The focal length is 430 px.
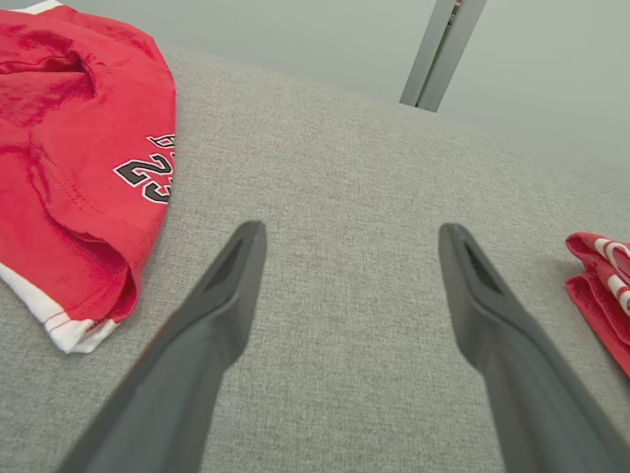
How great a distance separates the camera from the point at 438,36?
709 mm

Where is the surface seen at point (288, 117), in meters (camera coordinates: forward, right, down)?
(0.359, -0.022, -0.101)

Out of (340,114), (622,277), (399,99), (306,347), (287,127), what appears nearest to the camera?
(306,347)

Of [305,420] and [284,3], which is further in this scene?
[284,3]

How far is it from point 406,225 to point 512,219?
0.320 ft

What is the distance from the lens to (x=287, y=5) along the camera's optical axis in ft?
2.257

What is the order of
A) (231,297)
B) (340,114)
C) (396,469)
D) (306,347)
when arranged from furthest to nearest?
(340,114) > (306,347) > (396,469) > (231,297)

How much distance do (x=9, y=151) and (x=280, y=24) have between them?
57.2cm

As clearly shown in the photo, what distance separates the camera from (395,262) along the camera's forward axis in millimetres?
257

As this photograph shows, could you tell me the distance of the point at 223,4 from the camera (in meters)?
0.693

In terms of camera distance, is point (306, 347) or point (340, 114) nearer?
point (306, 347)

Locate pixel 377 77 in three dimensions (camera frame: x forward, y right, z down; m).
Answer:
(0.758, 0.115, -0.288)

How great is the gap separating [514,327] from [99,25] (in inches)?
17.40

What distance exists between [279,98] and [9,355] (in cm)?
28.9

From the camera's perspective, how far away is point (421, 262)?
0.861ft

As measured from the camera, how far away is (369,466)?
18.0 cm

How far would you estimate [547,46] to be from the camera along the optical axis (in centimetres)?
70.5

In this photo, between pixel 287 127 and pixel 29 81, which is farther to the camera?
pixel 287 127

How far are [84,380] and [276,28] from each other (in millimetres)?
676

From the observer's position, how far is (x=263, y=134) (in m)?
0.328

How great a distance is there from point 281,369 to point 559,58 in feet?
2.569

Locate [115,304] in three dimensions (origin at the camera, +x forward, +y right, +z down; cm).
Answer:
(18.8, -8.4, 2.9)

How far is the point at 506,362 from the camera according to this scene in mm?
71
